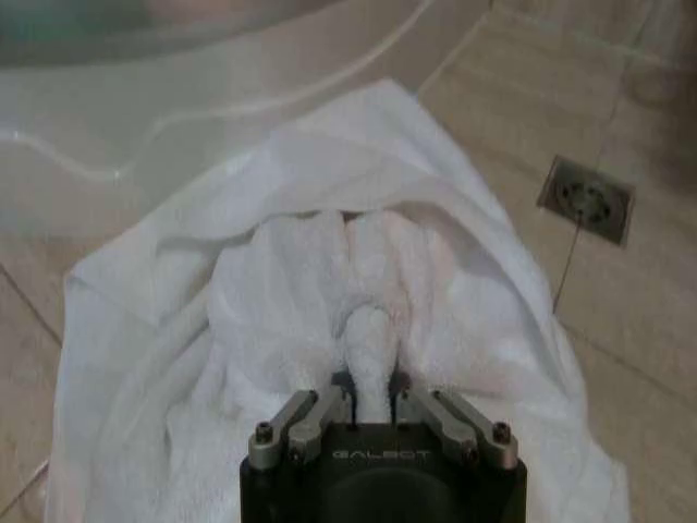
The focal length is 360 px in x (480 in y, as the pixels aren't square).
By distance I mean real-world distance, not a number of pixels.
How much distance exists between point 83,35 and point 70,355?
0.682ft

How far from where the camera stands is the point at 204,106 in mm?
353

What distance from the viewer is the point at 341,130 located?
0.33 metres

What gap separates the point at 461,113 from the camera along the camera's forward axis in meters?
0.55

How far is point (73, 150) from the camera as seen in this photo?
33.2cm

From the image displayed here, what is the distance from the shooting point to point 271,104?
1.255 ft

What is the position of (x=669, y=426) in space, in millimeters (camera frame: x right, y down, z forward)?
(284, 106, 314)

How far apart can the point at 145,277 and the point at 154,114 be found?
119 mm

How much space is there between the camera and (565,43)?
2.180ft

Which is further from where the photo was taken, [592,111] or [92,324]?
[592,111]

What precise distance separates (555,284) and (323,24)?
33.6 centimetres

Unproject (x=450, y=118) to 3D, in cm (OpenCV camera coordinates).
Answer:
(15.2, -17.2, 54.3)

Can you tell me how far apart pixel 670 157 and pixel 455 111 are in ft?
0.99

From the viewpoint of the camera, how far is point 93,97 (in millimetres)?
323

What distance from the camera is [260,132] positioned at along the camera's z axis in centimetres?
38.3

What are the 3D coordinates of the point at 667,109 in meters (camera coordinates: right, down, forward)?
(0.501, -0.188, 0.559)

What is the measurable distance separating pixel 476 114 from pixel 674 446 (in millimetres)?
392

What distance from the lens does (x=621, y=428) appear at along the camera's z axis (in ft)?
1.03

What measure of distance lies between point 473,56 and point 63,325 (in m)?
0.67

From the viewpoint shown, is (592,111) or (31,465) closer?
(31,465)

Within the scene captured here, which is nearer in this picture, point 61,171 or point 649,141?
point 61,171
